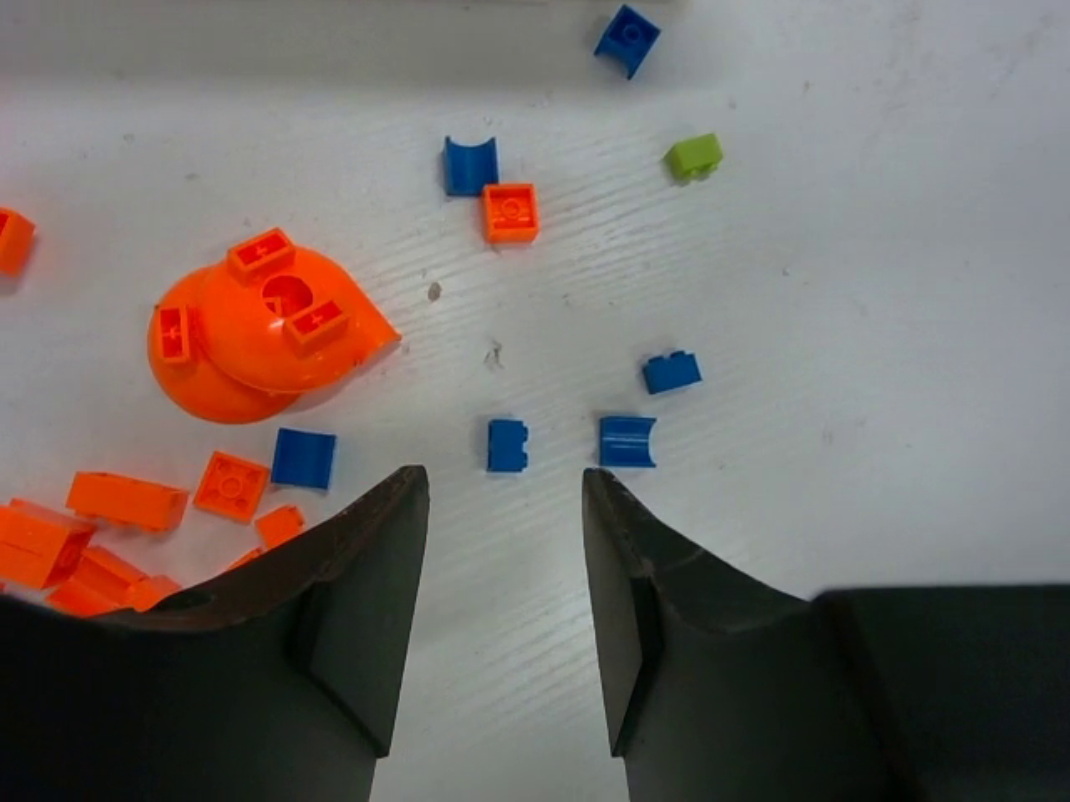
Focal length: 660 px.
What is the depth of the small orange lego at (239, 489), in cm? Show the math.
Real size ≈ 1.6 cm
Opposite edges: (203, 477), (260, 497)
Size in the image = √((260 - 203)² + (497 - 477)²) = 60 px
Depth = focal length · real size / size in the image = 660 · 1.6 / 60 = 17.6 cm
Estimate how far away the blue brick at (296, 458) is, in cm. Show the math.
Real size ≈ 1.5 cm
Opposite edges: (275, 455), (332, 463)
Size in the image = √((332 - 275)² + (463 - 455)²) = 58 px
Depth = focal length · real size / size in the image = 660 · 1.5 / 58 = 17.1 cm
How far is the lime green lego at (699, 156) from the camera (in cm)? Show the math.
Real size ≈ 1.8 cm
Opposite edges: (669, 165), (720, 151)
Size in the image = √((720 - 669)² + (165 - 151)²) = 53 px
Depth = focal length · real size / size in the image = 660 · 1.8 / 53 = 22.4 cm
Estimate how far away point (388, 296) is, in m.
0.201
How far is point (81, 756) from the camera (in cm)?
4.1
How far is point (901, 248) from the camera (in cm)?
24.4
